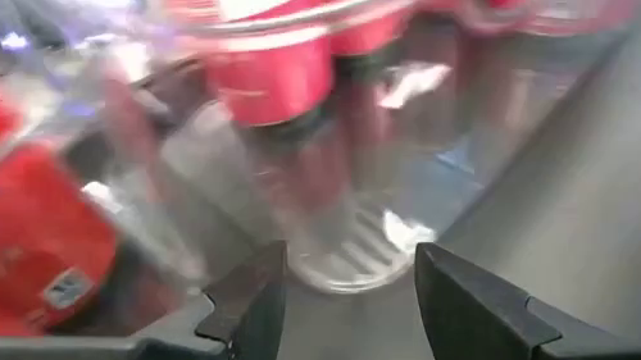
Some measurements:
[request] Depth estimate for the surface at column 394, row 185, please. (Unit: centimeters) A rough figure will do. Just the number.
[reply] 18
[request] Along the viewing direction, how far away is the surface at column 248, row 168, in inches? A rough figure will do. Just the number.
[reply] 8
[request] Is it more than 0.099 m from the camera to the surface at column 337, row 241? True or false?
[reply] True
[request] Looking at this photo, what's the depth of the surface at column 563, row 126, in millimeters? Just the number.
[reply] 186
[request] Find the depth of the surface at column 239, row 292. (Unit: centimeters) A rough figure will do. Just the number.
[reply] 7
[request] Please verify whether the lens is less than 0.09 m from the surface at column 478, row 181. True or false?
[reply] False
